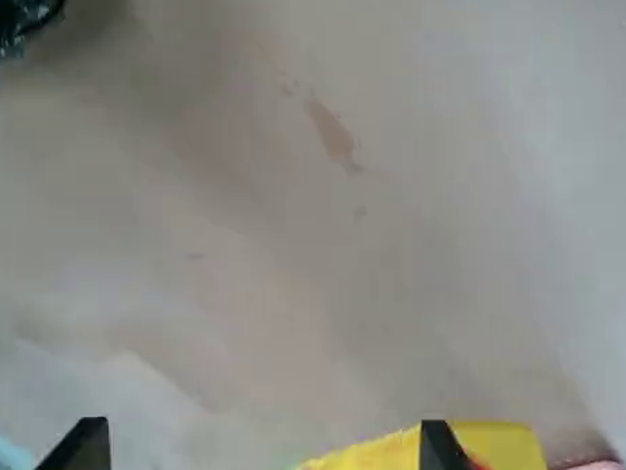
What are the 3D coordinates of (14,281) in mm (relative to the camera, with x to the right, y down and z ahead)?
(-351, 55, 603)

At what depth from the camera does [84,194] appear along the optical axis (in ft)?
1.736

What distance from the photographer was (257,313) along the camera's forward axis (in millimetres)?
618

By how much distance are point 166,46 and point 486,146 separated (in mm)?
292

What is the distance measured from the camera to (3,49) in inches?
15.47

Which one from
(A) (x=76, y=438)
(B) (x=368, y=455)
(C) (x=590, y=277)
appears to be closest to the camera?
(A) (x=76, y=438)

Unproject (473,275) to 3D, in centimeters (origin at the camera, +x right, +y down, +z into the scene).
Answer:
(17.3, 4.4, 57.4)

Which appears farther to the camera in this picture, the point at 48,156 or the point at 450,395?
the point at 450,395

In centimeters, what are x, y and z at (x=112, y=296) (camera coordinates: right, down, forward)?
(-23.7, 7.3, 61.0)

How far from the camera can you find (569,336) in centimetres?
62.4

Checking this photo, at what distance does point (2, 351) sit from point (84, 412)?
150mm

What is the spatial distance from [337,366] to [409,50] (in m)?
0.395

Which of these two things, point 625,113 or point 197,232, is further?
point 197,232

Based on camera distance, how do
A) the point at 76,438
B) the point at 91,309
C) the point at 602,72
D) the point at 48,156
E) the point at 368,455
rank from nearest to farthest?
the point at 76,438, the point at 368,455, the point at 602,72, the point at 48,156, the point at 91,309

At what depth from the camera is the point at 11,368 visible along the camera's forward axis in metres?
0.699

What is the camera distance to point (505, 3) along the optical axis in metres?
0.413

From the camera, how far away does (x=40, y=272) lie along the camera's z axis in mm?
593

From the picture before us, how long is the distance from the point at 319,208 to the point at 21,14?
0.976 ft

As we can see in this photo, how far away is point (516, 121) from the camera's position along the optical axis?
0.469m

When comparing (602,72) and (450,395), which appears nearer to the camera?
(602,72)

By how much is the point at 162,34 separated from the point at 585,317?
1.753ft

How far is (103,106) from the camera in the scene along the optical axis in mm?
472

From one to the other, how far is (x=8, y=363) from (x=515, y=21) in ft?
2.355
